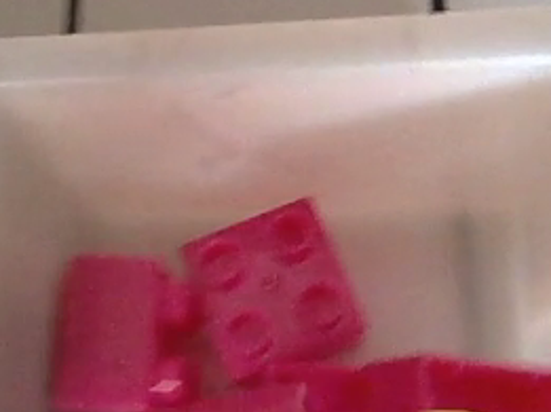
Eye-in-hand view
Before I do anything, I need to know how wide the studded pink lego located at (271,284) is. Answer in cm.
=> 3.1 cm.
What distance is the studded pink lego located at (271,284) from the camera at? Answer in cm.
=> 17.8 cm.
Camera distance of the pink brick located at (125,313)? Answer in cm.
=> 17.0 cm.
